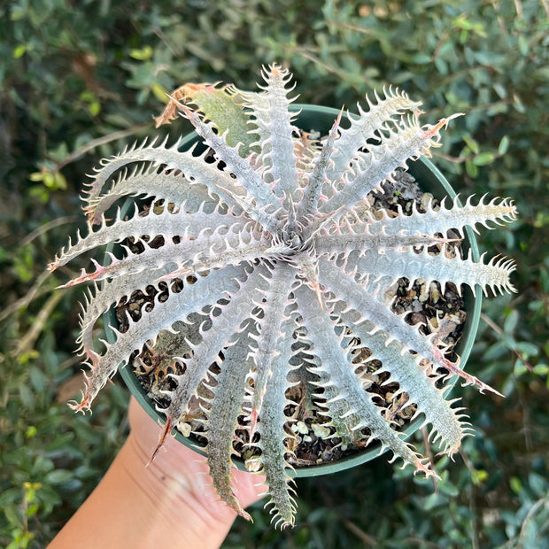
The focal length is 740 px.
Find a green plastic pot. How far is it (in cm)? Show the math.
Position in the image: (471, 301)
Endpoints: (203, 452), (434, 166)
Size in the image = √((434 − 203)² + (452 − 166)²) = 368 px
Physical size ≈ 15.7 cm
Distance = focal length × physical size / size in the image = 740 × 15.7 / 368 = 31.6 cm
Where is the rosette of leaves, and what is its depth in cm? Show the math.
Position in the image: (281, 274)
Endpoints: (132, 147), (461, 437)
Size in the image = √((461 − 132)² + (437 − 147)²) = 439 px
Physical size ≈ 15.9 cm
Distance = focal length × physical size / size in the image = 740 × 15.9 / 439 = 26.8 cm
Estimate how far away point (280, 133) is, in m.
0.28
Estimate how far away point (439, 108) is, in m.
0.36
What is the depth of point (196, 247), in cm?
26.2
